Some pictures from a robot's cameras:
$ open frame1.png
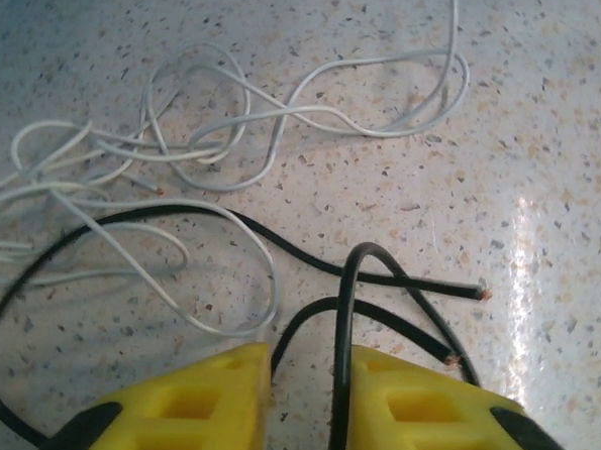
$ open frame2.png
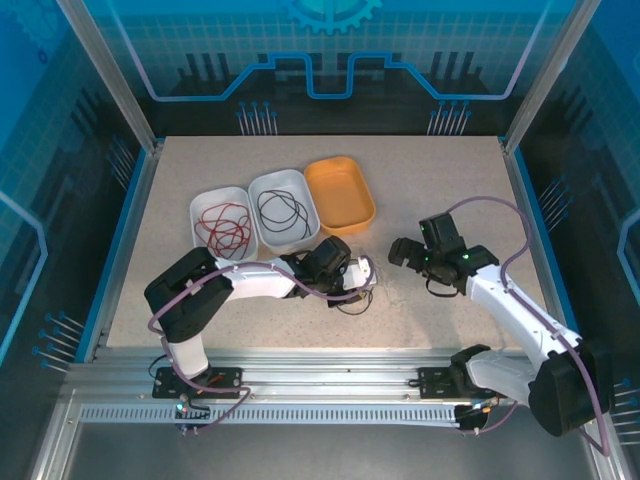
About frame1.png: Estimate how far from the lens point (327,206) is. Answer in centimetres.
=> 13.3
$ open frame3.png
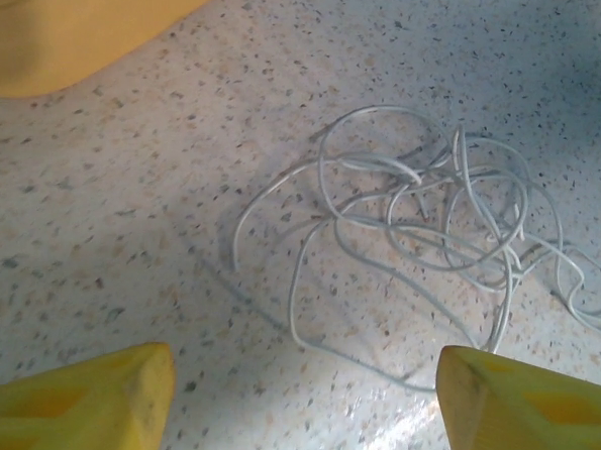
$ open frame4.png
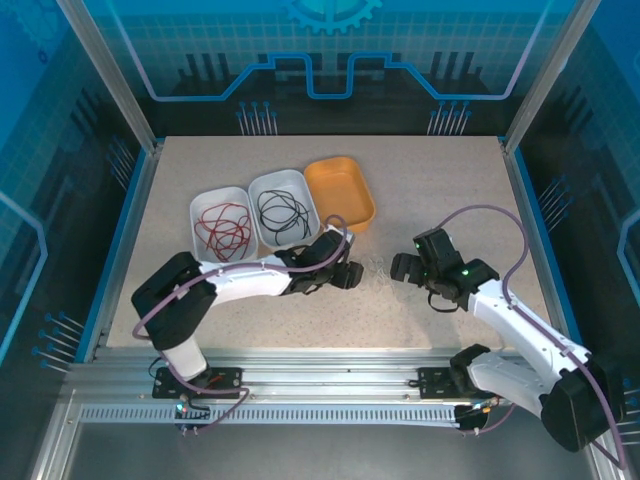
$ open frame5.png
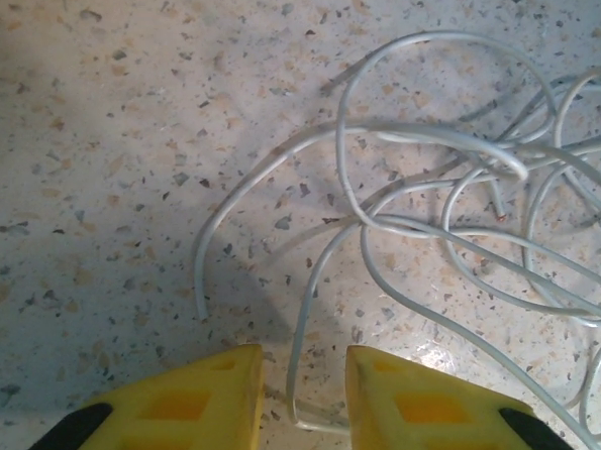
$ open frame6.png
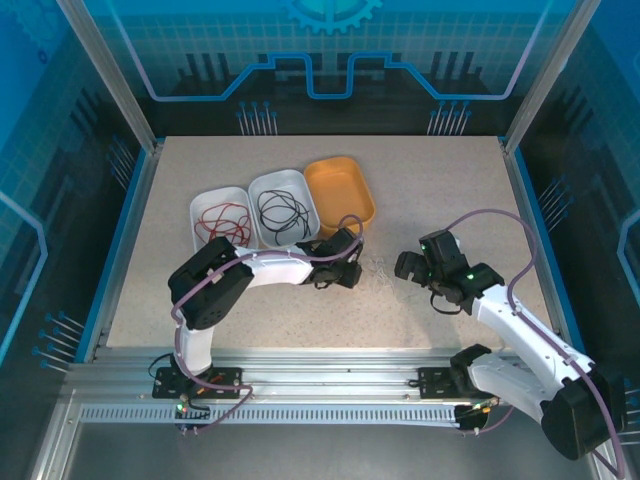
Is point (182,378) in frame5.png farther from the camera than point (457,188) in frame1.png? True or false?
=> False.
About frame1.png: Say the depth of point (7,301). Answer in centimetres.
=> 13.1
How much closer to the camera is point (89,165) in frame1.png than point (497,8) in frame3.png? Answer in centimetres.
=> 6.2
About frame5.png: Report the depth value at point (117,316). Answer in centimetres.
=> 8.8
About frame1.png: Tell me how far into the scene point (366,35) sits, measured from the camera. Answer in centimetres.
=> 14.8
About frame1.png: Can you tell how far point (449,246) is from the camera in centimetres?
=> 12.7
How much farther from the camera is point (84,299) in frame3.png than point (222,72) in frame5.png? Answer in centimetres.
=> 4.0
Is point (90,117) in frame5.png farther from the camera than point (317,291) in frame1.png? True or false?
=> False.
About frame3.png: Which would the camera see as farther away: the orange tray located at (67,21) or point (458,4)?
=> point (458,4)
